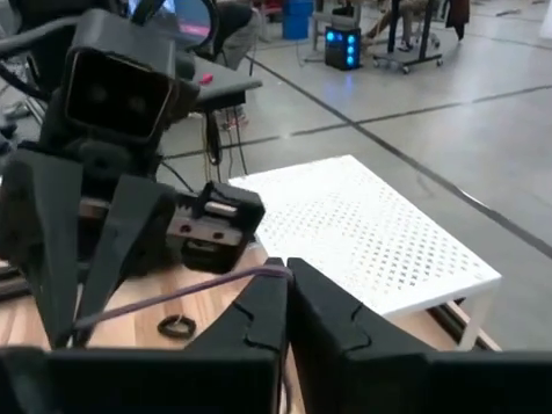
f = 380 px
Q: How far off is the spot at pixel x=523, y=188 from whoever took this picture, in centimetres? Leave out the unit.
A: 242.0
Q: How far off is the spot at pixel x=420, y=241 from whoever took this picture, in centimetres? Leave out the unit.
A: 46.1
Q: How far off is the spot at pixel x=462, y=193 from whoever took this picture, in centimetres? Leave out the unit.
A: 239.6
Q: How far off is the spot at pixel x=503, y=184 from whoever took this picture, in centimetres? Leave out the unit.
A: 246.4
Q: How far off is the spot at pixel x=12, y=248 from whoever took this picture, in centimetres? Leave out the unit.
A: 16.1
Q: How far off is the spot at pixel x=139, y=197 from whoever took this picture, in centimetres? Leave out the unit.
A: 17.0
